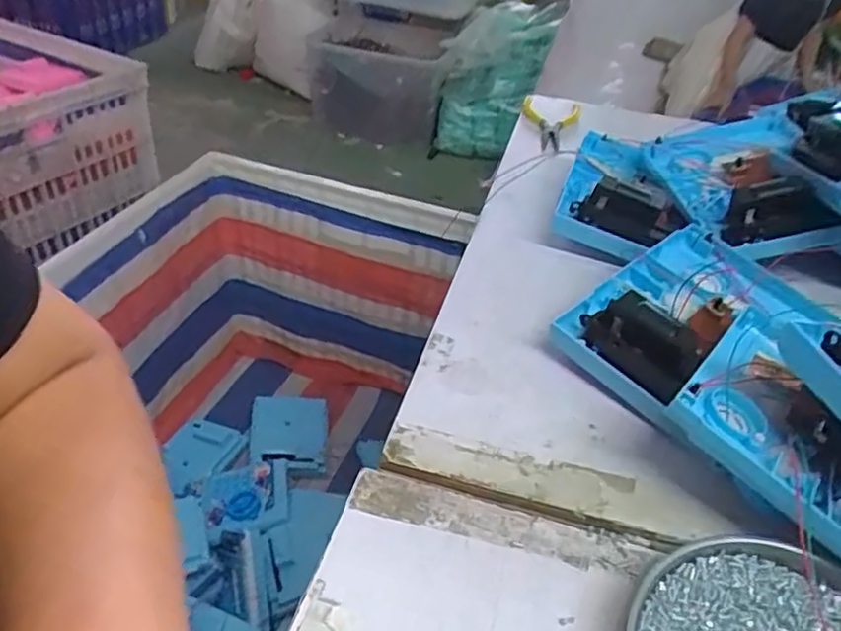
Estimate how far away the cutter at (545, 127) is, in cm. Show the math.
Edges: (520, 110), (581, 110)
Actual span across the view ≈ 6.7 cm
Apparent span = 581 - 520 = 61 px
Focal length ≈ 680 px
Depth = focal length * actual span / apparent span = 680 * 6.7 / 61 = 74.7 cm
